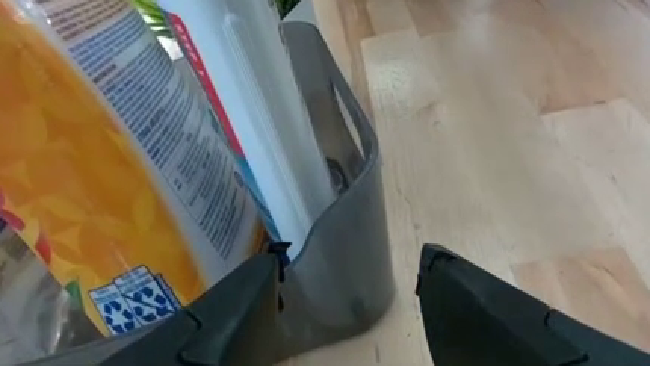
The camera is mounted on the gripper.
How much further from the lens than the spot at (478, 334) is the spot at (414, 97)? 0.232 metres.
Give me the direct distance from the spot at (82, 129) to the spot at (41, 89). 0.016 metres.
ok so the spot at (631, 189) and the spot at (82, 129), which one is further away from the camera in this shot The spot at (631, 189).
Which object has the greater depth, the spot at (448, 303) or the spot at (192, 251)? The spot at (192, 251).
